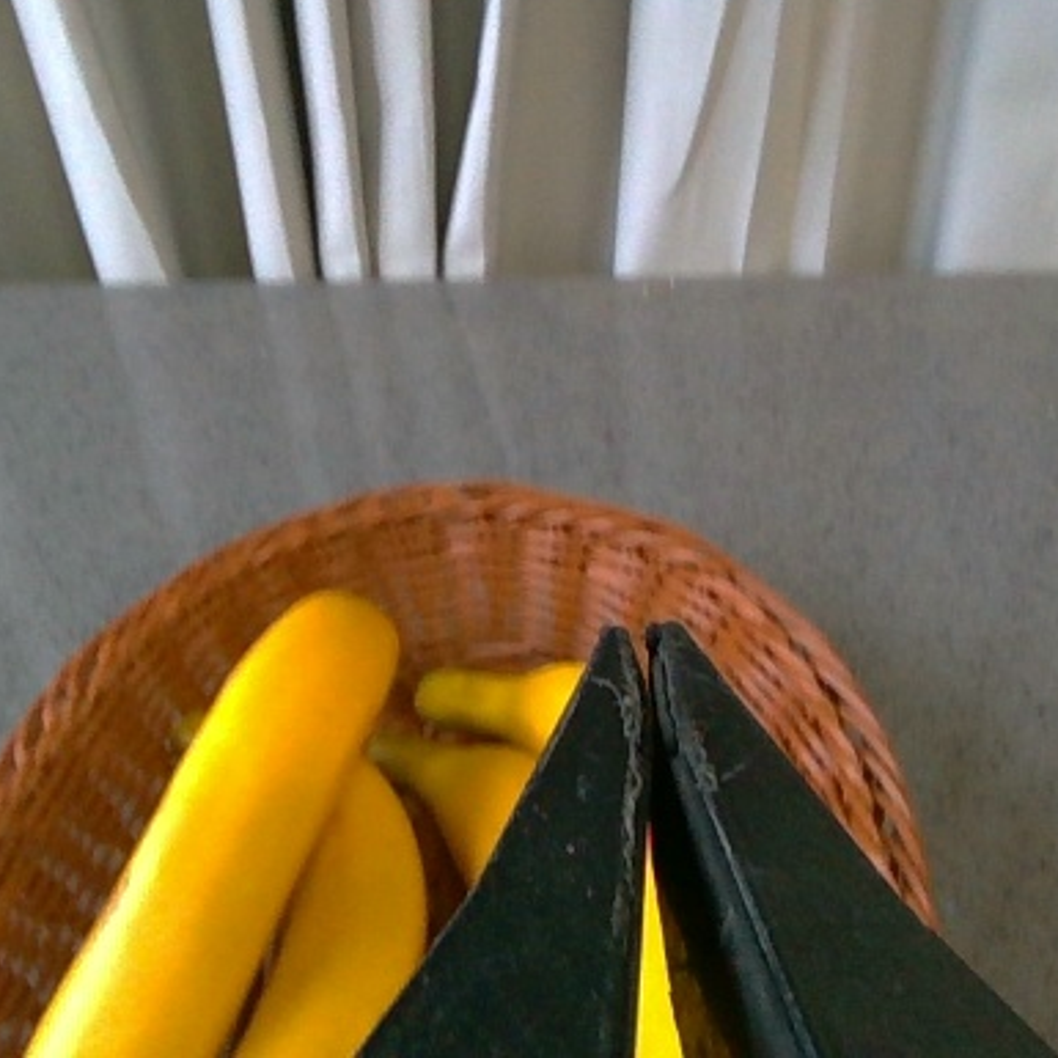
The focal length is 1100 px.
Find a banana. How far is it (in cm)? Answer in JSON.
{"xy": [160, 974], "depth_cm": 20.6}
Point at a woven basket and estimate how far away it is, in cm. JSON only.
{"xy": [490, 575], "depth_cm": 37.3}
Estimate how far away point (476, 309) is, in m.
0.62
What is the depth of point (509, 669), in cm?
37.3
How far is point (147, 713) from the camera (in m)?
0.33
